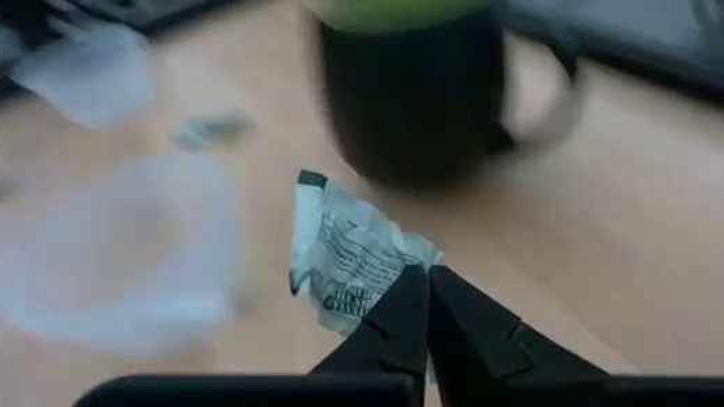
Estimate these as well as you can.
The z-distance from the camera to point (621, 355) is 182 mm.
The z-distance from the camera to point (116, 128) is 474 mm.
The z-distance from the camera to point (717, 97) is 271 mm.
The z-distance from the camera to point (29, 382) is 244 mm.
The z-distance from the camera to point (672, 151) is 257 mm.
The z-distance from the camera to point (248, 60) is 540 mm.
